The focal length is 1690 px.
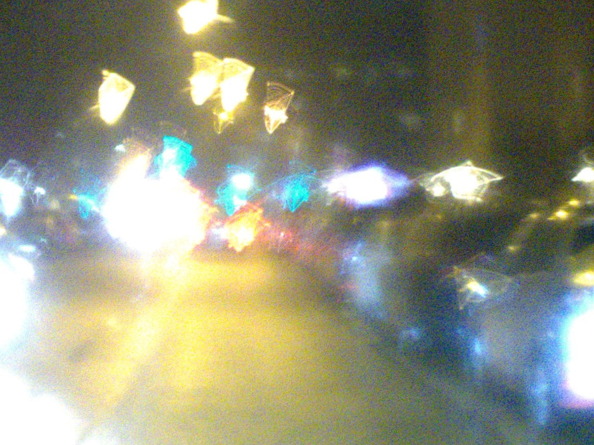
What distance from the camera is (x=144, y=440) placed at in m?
11.4

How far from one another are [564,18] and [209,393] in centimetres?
5201

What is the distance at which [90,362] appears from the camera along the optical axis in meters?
17.6

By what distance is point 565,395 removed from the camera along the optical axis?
35.9ft

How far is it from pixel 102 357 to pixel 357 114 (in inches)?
1851

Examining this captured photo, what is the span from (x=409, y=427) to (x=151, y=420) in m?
1.93

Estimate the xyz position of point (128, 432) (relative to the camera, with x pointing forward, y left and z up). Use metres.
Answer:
(11.88, 1.18, -1.47)

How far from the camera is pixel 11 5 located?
160 feet

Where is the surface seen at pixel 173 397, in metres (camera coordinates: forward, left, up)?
(14.30, 1.05, -1.47)

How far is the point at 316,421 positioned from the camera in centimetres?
1285

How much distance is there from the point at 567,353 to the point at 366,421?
93.6 inches

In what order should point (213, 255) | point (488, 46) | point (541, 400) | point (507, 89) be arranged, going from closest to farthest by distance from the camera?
point (541, 400), point (213, 255), point (507, 89), point (488, 46)

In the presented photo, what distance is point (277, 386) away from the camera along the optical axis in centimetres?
1524

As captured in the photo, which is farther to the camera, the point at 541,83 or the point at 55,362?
the point at 541,83

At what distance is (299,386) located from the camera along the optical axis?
1531cm

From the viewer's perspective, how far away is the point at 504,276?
44.3ft

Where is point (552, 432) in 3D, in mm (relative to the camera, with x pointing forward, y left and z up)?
(11278, -1692, -1385)

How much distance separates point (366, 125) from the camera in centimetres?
6494

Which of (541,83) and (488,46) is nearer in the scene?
(541,83)

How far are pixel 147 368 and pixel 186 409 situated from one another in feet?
13.2

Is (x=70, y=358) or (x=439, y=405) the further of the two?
(x=70, y=358)

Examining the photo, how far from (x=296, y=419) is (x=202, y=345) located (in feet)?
24.3

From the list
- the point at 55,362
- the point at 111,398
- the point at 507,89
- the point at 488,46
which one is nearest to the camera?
the point at 111,398
